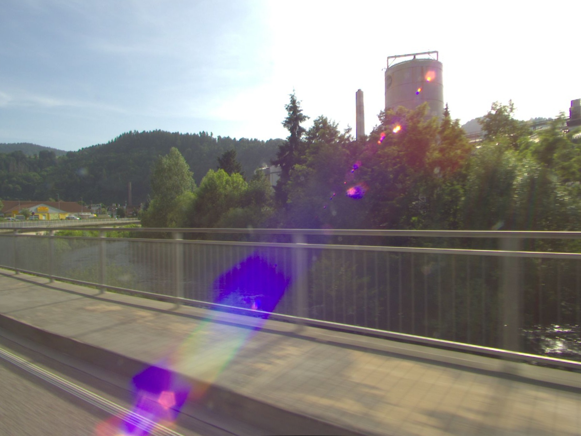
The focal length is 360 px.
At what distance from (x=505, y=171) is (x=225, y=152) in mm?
52374

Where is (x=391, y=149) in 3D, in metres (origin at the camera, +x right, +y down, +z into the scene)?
(8.21, -5.35, 28.64)

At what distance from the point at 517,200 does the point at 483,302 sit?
5696 millimetres

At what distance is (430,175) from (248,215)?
1832 centimetres

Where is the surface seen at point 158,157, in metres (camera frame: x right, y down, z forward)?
(-19.43, -8.49, 53.34)

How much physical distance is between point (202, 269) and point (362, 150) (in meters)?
26.7

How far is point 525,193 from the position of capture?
19.6 m

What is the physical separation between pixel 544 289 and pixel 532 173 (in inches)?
225

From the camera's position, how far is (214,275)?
16.8 ft

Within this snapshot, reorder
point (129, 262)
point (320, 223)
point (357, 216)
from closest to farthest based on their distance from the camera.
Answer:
point (129, 262), point (357, 216), point (320, 223)

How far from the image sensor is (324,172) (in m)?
26.8

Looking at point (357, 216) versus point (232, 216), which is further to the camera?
point (232, 216)

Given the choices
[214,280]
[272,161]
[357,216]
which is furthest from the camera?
[272,161]

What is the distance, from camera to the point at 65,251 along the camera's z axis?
787 cm

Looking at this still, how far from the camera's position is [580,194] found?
19.6 m

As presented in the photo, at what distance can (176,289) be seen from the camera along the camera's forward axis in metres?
5.57

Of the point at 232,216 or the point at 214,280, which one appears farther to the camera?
the point at 232,216

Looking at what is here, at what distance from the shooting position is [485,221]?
1944cm

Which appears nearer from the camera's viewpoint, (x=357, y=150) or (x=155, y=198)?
(x=357, y=150)

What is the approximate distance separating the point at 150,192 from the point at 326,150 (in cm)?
3381

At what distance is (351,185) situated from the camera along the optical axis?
81.6 feet

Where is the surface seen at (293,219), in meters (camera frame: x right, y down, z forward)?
(0.26, 0.10, 27.53)

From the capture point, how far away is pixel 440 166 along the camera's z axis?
2159cm
